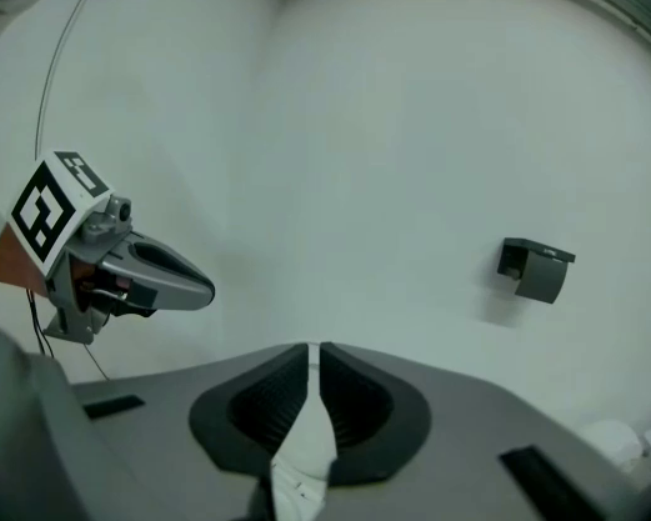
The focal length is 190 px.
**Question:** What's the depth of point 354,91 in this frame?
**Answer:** 51.7 cm.

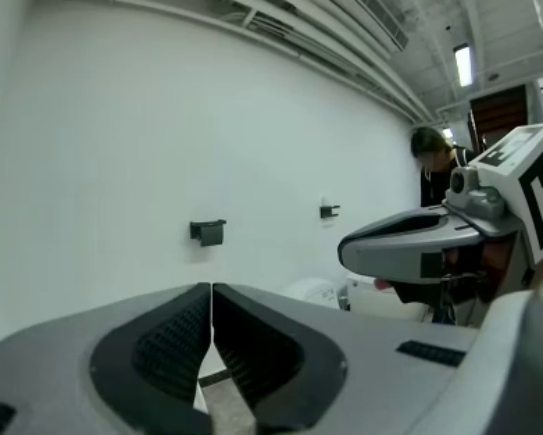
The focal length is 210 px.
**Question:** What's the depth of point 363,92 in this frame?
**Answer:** 257.2 cm.

